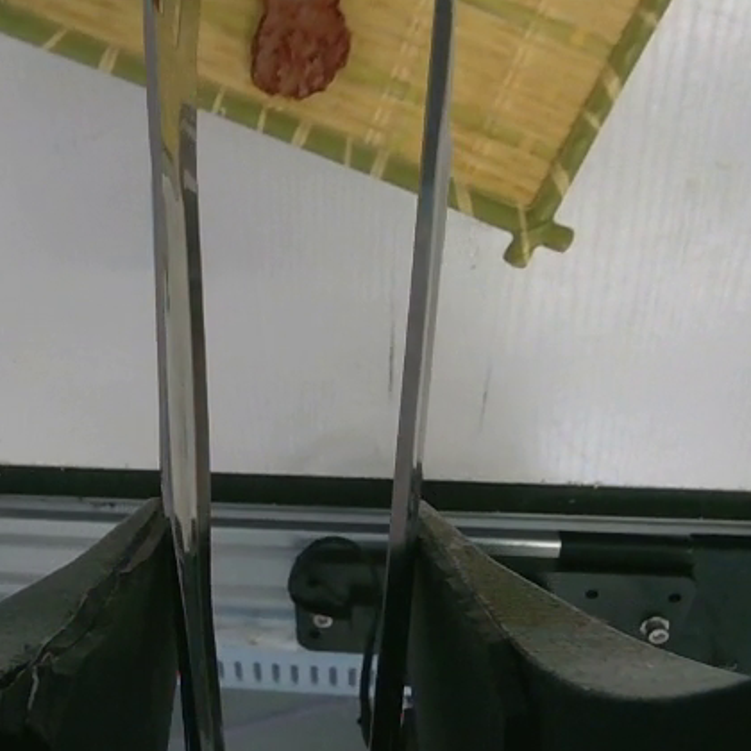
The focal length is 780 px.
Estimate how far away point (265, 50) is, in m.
0.25
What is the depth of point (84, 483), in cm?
39.3
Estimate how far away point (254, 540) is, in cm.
39.4
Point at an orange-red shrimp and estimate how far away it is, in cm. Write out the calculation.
Pixel: (301, 34)
Endpoints: (254, 42), (349, 42)
Size in the image = 349 − 254 = 95 px
Actual size ≈ 3.0 cm
Distance = focal length × actual size / size in the image = 780 × 3.0 / 95 = 24.6 cm
